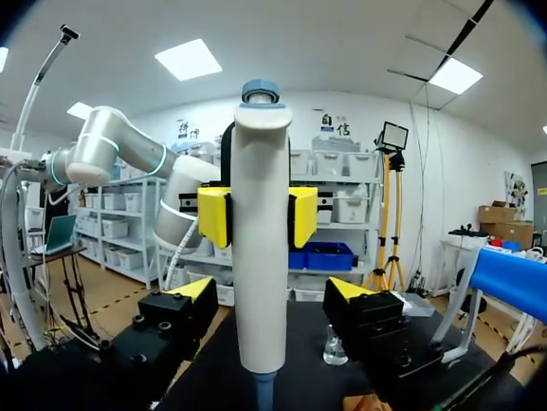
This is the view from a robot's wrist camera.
(1) Point (347, 209) or point (201, 119): which one is nearer the camera?
[A] point (347, 209)
[B] point (201, 119)
Solution: A
(2) How far does the camera sit from point (362, 167)?
[A] 1.70 m
[B] 3.15 m
Solution: A
(3) Point (357, 87) is how far from the camera?
[A] 4.10 m
[B] 8.07 m
[C] 1.06 m
[D] 2.08 m
Solution: D
(4) How far back from the lens is point (200, 113)?
[A] 3.91 m
[B] 2.54 m
Solution: B
(5) please estimate depth for point (150, 192)
[A] 1.06 m
[B] 2.30 m
Solution: B
(6) Compute the depth of point (423, 253) in camera coordinates.
[A] 2.04 m
[B] 1.42 m
[C] 0.99 m
Solution: A
